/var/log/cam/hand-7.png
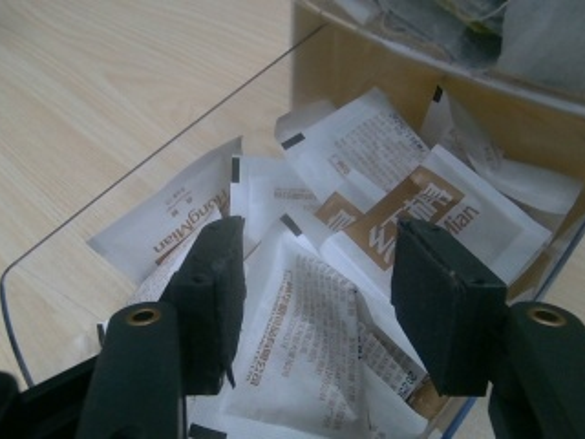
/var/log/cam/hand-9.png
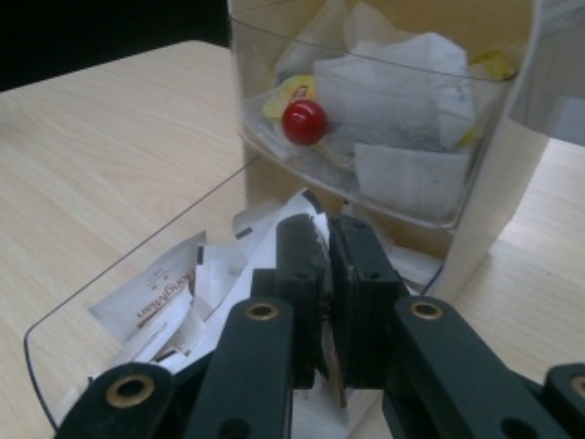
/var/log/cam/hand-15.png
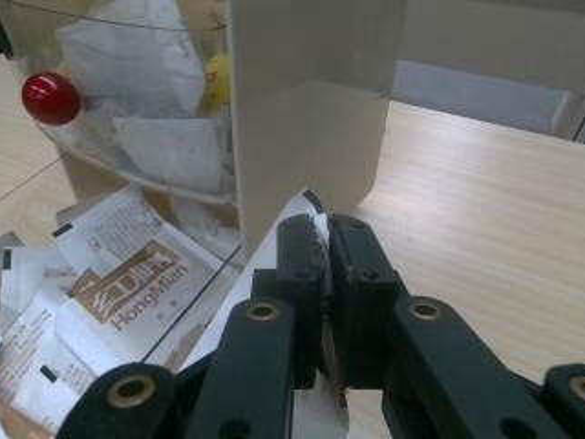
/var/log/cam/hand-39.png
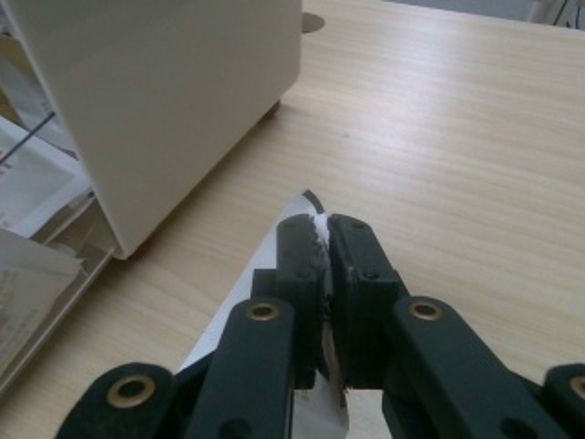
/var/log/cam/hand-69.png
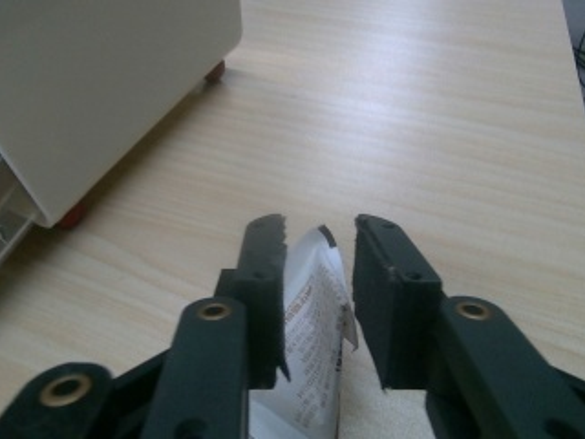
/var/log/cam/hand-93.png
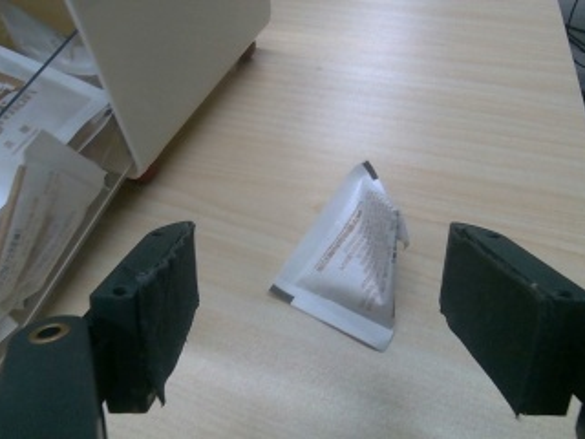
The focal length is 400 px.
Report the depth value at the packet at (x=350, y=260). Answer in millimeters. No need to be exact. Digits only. 156
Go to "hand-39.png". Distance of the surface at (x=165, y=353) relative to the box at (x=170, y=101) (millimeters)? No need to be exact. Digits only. 93
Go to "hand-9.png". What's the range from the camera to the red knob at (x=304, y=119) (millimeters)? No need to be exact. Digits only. 146
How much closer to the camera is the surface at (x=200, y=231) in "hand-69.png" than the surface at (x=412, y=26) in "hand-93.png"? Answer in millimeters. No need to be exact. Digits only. 127
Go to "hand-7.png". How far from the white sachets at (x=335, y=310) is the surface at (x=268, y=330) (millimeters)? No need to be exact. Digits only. 22
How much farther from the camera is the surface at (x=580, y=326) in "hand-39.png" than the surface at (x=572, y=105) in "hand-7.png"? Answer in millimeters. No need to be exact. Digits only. 59
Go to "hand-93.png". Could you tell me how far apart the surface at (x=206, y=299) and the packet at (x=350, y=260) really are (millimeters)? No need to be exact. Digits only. 59
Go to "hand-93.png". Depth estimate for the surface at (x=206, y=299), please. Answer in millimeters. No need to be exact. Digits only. 156
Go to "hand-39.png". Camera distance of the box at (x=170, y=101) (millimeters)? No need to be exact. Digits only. 142
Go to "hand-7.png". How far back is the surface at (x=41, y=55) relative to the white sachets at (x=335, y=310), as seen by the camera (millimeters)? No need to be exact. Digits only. 214
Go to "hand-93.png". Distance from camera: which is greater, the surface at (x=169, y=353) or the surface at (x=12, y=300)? surface at (x=12, y=300)
